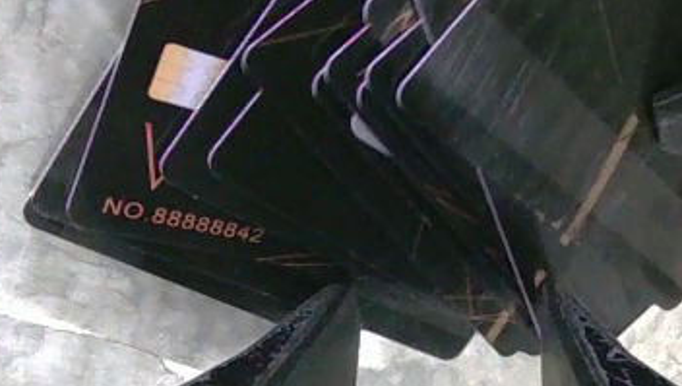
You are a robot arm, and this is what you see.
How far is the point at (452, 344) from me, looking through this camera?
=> 0.157 meters
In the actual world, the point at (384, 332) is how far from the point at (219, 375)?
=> 0.056 meters
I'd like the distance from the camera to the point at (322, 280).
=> 0.146 meters
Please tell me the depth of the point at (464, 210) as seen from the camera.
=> 0.135 meters
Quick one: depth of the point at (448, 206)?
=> 0.135 meters
